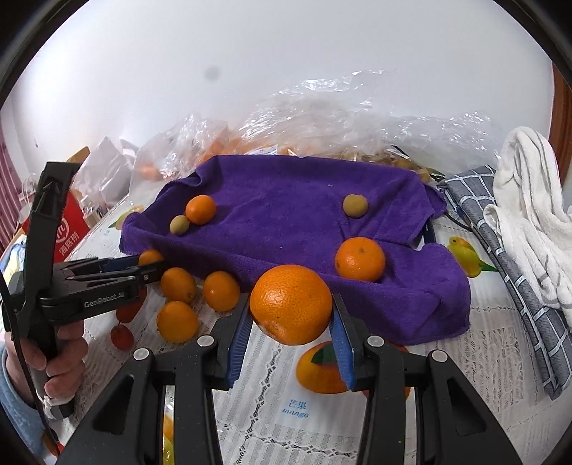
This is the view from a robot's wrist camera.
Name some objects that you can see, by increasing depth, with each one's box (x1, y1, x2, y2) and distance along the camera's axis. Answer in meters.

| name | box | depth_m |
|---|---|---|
| small brown fruit | [342, 194, 368, 218] | 0.230 |
| small brown fruit | [169, 215, 190, 235] | 0.236 |
| purple towel | [120, 155, 470, 344] | 0.264 |
| clear plastic bag | [223, 71, 502, 174] | 0.306 |
| clear plastic bag | [129, 114, 229, 197] | 0.356 |

